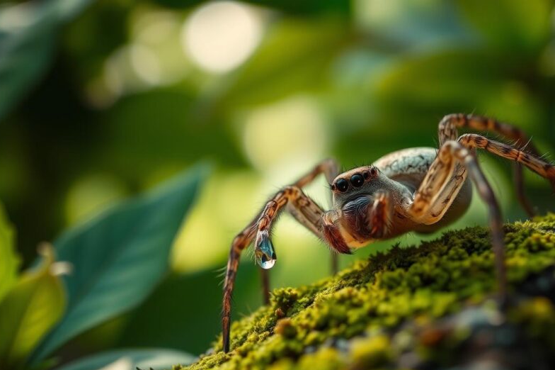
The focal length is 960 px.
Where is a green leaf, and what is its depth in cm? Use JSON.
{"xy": [120, 256], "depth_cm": 13.5}
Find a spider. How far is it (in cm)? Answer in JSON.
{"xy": [404, 198], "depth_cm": 12.1}
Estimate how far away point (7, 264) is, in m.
0.117
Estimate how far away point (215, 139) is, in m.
0.199
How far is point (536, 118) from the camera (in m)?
0.173
